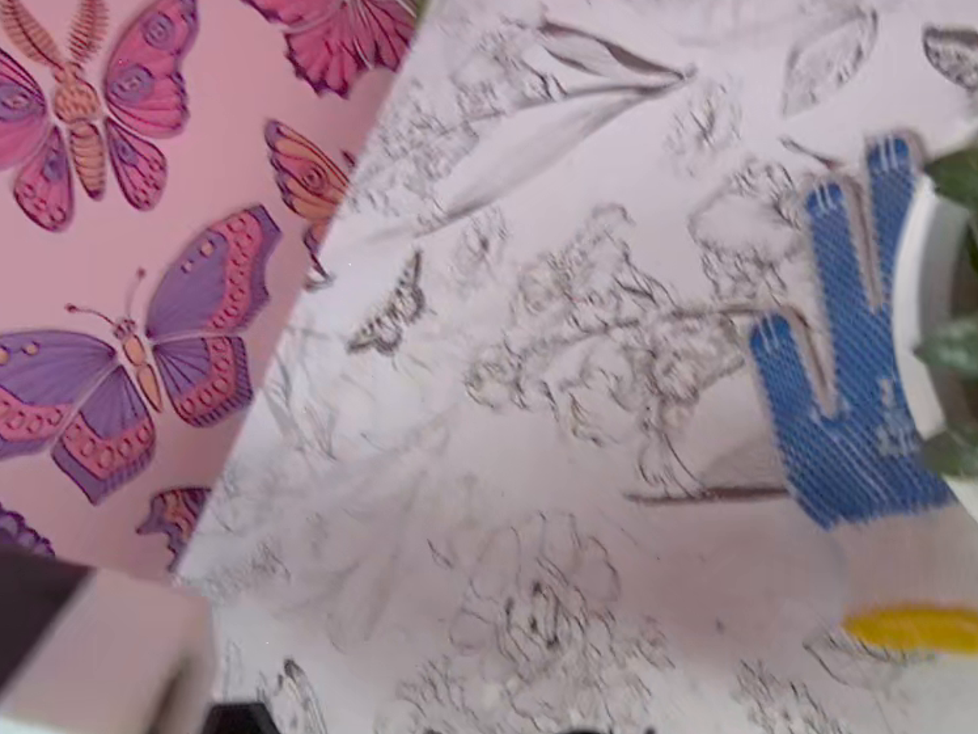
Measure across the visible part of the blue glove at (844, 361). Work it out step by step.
Actual span ≈ 15.8 cm
Edge pixels: (827, 181), (860, 522)
Span in pixels = √((860 - 827)² + (522 - 181)²) = 343 px
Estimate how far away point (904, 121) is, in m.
0.433
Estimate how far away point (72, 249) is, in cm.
68.2
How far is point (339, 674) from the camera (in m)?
0.522
